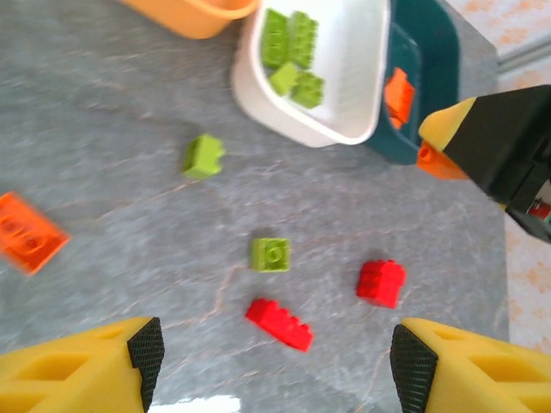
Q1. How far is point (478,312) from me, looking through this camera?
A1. 0.59 m or so.

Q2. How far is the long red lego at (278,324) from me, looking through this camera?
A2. 0.32 m or so.

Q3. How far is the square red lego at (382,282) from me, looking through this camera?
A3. 0.41 m or so.

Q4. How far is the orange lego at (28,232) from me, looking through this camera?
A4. 0.22 m or so.

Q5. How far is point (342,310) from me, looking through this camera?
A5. 0.41 m or so.

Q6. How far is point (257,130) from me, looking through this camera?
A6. 0.36 m or so.

